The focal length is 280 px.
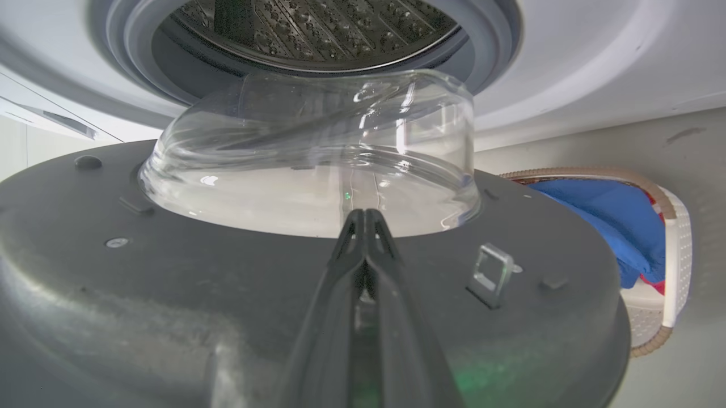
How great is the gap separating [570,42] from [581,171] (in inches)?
8.52

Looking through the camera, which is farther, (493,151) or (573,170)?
(493,151)

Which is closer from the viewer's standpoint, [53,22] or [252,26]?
[53,22]

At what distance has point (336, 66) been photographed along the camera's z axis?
0.447 metres

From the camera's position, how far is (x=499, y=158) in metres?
0.562

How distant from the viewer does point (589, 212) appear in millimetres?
393

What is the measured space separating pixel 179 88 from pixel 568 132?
545mm

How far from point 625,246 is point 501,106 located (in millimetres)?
252

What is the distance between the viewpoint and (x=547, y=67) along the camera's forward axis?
0.265m

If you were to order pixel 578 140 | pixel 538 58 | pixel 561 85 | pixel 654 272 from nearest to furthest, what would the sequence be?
pixel 538 58, pixel 561 85, pixel 654 272, pixel 578 140

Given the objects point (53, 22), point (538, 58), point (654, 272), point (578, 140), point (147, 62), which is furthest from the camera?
point (578, 140)

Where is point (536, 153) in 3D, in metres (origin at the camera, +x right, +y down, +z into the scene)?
(0.325, -0.090, 0.511)

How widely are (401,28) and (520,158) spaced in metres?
0.327

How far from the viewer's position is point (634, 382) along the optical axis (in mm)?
433

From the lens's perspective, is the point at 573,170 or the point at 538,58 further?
the point at 573,170

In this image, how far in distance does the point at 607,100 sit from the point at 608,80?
0.220 feet

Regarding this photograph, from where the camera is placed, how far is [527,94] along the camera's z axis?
0.322 metres

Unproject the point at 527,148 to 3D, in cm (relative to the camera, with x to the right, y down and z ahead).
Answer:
(31.5, -10.1, 52.3)

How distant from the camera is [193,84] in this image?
0.988 ft

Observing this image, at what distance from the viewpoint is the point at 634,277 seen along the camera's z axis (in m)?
0.369

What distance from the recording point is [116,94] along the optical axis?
0.911ft

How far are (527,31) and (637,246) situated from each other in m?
0.340

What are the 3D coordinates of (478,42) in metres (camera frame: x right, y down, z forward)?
(0.100, -0.135, 0.233)
